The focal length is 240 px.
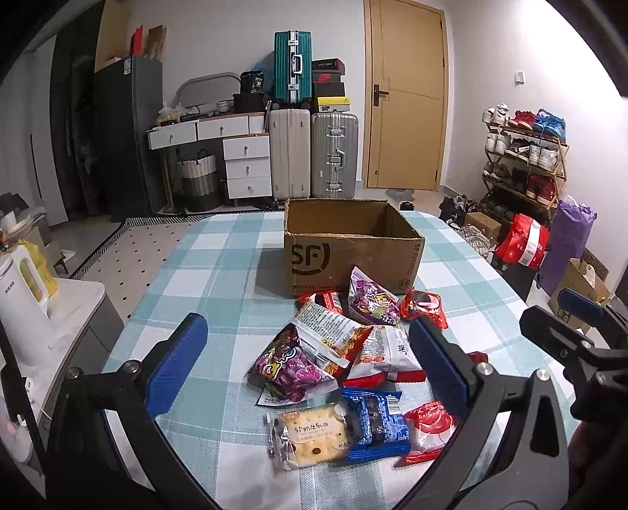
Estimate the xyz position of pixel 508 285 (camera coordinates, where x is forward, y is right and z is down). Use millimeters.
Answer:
(387, 436, 84)

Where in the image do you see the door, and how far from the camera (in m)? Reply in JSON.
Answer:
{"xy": [406, 98], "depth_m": 1.977}

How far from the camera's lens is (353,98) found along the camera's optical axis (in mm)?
1954

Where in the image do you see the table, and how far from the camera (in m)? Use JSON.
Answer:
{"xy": [220, 275], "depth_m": 0.433}

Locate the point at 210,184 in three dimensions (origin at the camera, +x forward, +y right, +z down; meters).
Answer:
(1.808, -0.789, -0.506)

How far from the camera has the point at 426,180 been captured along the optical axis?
2454 mm

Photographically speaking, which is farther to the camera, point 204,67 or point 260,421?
point 204,67

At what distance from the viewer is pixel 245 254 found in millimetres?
495

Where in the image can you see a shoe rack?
[526,157]

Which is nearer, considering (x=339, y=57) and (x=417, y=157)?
(x=339, y=57)

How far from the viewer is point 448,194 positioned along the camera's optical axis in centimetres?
237.0

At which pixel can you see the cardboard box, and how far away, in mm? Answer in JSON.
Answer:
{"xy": [353, 251], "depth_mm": 336}

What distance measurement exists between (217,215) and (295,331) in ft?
1.713

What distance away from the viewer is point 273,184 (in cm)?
184.7

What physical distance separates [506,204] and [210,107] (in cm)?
253.8

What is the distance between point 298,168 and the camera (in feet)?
5.887

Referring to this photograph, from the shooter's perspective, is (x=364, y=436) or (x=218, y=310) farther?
(x=218, y=310)

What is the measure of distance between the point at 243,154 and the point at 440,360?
6.074ft

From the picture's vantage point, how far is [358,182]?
7.842 feet

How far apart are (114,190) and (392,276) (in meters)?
2.282

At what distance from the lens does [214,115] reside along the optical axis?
1583 millimetres
